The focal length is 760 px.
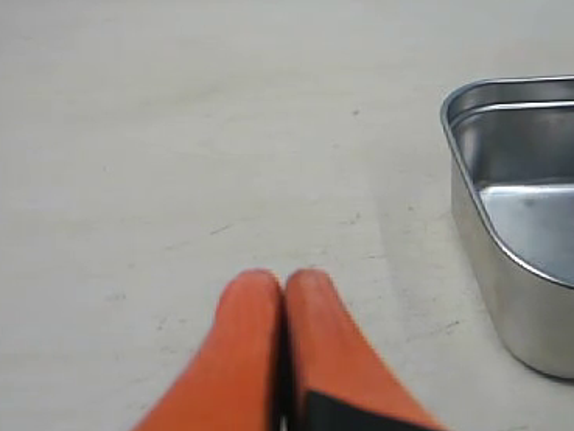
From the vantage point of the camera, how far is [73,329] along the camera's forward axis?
1.146 feet

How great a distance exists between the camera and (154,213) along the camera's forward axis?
40.8 centimetres

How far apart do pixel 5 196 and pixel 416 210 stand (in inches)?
8.79

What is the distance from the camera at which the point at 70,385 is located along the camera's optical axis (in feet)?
1.07

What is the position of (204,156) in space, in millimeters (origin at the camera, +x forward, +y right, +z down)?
(448, -49, -35)

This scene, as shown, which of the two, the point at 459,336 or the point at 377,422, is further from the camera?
the point at 459,336

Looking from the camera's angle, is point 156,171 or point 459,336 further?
point 156,171

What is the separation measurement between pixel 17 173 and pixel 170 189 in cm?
9.0

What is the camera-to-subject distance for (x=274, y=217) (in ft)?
1.33

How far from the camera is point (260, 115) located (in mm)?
482

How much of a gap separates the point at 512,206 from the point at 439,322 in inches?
3.73

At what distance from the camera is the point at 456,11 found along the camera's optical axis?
59.4cm

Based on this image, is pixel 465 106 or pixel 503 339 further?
pixel 465 106

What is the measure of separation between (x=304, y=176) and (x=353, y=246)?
63 millimetres

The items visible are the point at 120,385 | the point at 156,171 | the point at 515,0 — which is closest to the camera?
the point at 120,385

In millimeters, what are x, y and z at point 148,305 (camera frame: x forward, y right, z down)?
(359, -64, 41)

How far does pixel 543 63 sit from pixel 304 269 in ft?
0.87

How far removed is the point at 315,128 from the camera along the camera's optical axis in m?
0.47

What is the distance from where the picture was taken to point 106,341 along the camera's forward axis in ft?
1.13

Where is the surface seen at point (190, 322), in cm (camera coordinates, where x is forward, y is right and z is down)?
(35.1, -4.3, 4.8)

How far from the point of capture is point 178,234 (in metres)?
0.40

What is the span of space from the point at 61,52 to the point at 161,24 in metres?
0.08

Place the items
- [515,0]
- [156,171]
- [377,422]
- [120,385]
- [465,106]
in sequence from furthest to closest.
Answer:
[515,0]
[156,171]
[465,106]
[120,385]
[377,422]
